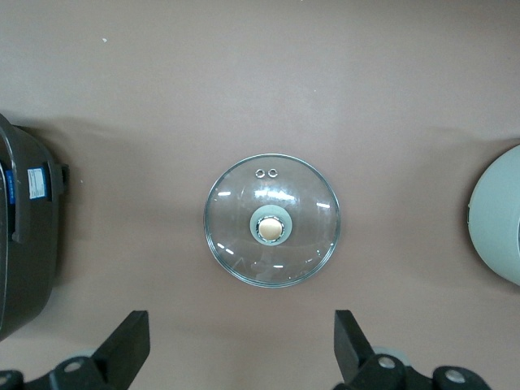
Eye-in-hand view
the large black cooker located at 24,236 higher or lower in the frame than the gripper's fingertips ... Higher.
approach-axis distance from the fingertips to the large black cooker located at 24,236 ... 24.6 centimeters.
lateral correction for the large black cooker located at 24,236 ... Left.
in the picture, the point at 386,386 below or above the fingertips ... Below.
